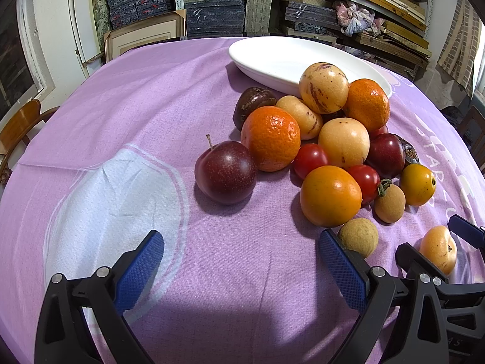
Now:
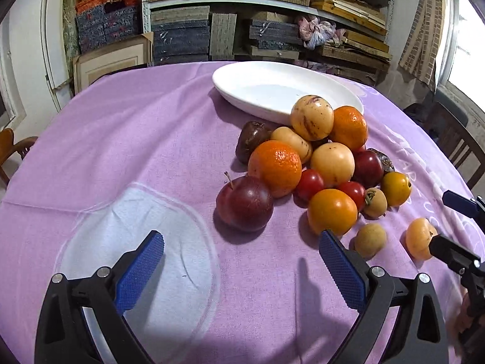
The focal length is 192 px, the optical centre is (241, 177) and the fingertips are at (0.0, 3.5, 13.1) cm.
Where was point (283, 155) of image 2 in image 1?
[276, 121]
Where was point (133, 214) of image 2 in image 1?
[121, 174]
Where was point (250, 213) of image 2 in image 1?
[221, 180]
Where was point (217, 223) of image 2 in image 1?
[196, 189]
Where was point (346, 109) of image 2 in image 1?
[364, 81]
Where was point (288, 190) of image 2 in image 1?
[281, 163]
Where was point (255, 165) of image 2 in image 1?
[246, 131]
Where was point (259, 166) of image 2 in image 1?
[249, 132]
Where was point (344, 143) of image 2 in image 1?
[360, 120]
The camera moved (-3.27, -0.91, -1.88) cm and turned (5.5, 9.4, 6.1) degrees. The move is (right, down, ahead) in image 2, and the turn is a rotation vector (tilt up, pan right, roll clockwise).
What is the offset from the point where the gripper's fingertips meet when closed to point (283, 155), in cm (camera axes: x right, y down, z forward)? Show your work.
In image 1: (276, 121)
Lens distortion: small
With the camera's turn undone = (276, 121) rotated by (-5.5, -9.4, -6.1) degrees = (239, 140)
Parallax in x = 239 − 283 = -44 px
Pixels from centre = 239 − 241 = -2 px
Depth = (focal length × move right − pixels from centre × move ahead) / parallax = (192 × (-3.27) − (-2) × (-1.88)) / (-44) = (-627.84 − 3.76) / (-44) = -631.6 / (-44) = 14.4 cm
Right of the camera = (x − centre x) × depth / focal length = (283 − 241) × 14.4 / 192 = 3.2 cm
Down from the camera = (y − centre y) × depth / focal length = (155 − 177) × 14.4 / 192 = -1.7 cm
Offset = (right, down, depth) − fingertips = (3.2, -1.7, 14.4) − (0.0, 3.5, 13.1) = (3.2, -5.2, 1.3) cm
Is that point where the fingertips would close? no
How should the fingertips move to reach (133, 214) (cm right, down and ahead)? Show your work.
In image 1: (121, 174)
Lens distortion: too large to triangulate
Depth ≈ 13.7 cm
Right of the camera ≈ -8.8 cm
Down from the camera ≈ 3.1 cm
Offset = (right, down, depth) − fingertips = (-8.8, 3.1, 13.7) − (0.0, 3.5, 13.1) = (-8.8, -0.4, 0.6) cm
Is that point where the fingertips would close? no
